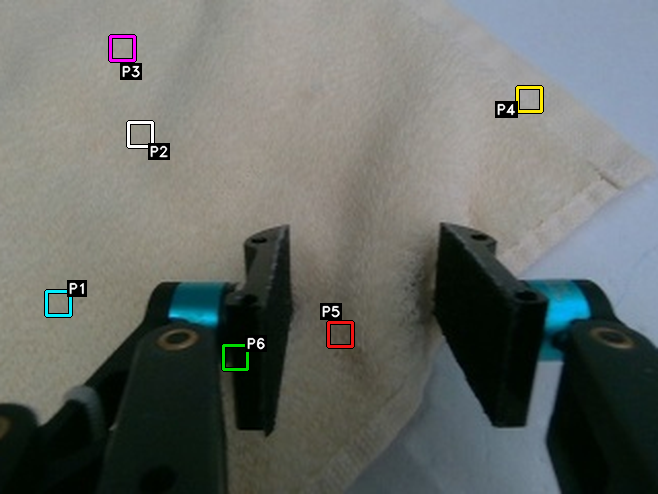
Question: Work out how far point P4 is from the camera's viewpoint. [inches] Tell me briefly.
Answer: Estimated at 5.3 inches.

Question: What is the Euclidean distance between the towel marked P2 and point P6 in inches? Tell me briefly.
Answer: 3.5 inches

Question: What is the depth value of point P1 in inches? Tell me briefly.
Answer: I'd estimate 4.3 inches.

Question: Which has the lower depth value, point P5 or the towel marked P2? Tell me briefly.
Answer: It's point P5.

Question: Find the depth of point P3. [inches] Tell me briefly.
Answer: Point P3 sits about 5.7 inches away.

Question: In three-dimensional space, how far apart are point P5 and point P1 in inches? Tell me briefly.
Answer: Around 2.8 inches, point to point.

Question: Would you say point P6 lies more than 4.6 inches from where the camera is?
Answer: no

